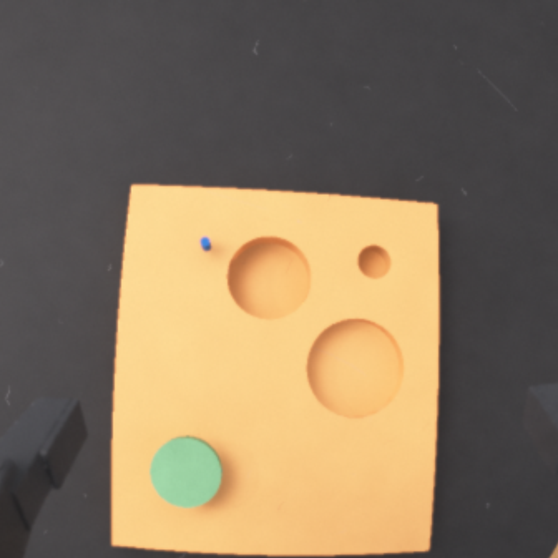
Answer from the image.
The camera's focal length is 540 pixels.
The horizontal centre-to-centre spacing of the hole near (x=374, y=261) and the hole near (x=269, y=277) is 46 millimetres.
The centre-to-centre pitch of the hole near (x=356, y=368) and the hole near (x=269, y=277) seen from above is 53 millimetres.
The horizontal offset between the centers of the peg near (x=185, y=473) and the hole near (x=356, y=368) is 82 millimetres.
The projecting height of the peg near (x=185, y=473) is 9 millimetres.
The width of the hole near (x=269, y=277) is 36 millimetres.
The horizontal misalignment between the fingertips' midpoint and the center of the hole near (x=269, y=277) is 50 millimetres.
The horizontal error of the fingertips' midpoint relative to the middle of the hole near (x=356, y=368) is 36 millimetres.
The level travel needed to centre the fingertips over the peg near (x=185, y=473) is 47 millimetres.
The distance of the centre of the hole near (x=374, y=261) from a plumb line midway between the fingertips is 72 millimetres.
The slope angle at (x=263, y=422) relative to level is 0°.
